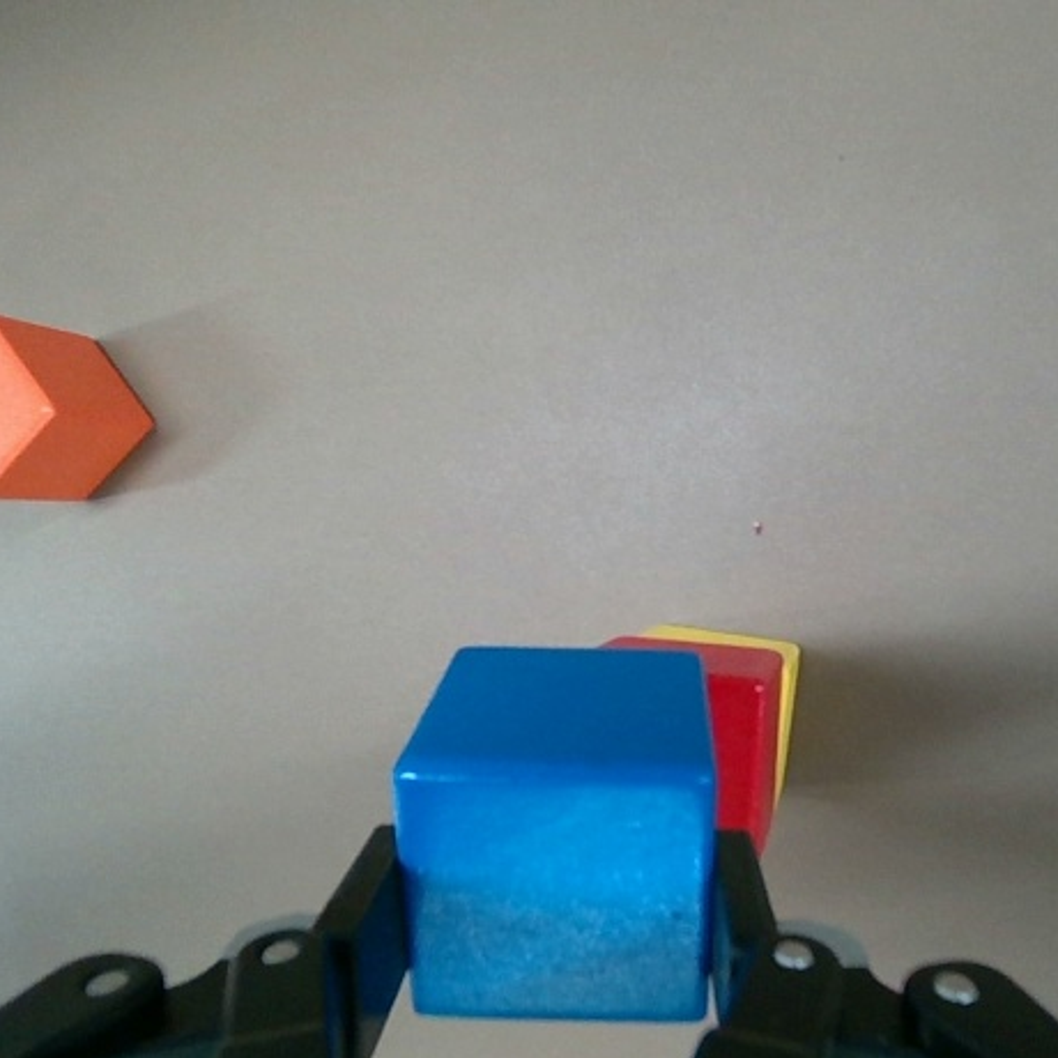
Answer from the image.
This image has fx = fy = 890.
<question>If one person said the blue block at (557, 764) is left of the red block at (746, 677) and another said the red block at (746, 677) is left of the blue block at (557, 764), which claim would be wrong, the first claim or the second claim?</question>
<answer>the second claim</answer>
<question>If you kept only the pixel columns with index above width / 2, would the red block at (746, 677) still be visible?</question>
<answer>yes</answer>
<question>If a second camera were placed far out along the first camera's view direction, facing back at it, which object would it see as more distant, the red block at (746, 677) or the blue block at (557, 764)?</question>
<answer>the blue block</answer>
